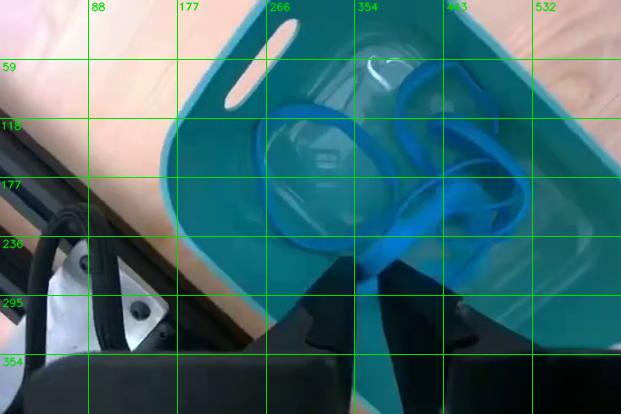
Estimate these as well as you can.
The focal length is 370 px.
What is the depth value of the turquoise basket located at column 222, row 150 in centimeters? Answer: 12.7
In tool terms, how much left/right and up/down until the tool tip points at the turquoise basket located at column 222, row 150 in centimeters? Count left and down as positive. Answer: +4.7, -3.1
